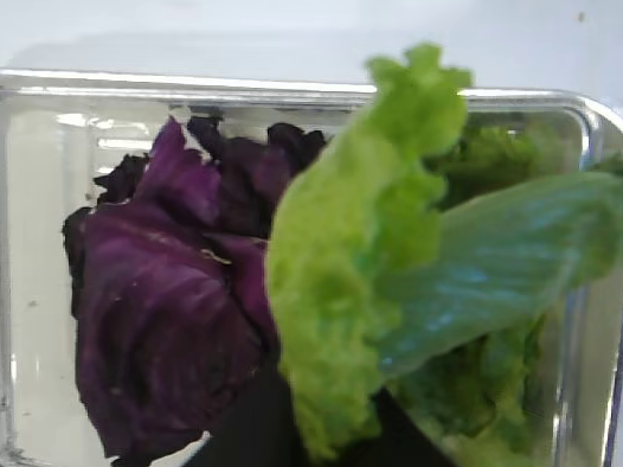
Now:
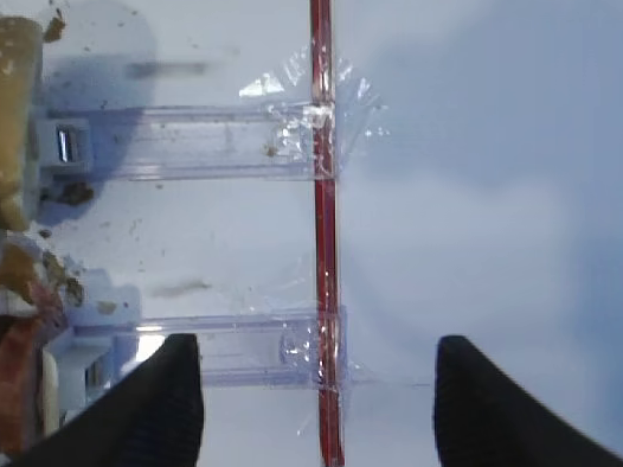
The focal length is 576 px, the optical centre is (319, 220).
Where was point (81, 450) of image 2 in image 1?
on the gripper
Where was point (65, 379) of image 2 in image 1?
out of view
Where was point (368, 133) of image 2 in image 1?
out of view
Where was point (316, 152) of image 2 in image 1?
out of view
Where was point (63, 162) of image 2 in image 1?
out of view
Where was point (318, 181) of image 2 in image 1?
out of view
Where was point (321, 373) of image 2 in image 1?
out of view
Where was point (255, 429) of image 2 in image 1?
out of view
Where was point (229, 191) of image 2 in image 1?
out of view
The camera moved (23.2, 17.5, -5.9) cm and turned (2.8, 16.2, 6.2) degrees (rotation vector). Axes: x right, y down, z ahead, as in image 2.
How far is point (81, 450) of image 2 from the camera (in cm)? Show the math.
Same point in image 1: it moves with the camera, so can't triangulate
Depth by eye ≈ 7.6 cm
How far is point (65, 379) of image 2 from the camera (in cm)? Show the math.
Same point in image 1: out of view, so can't triangulate
Depth by eye ≈ 24.9 cm
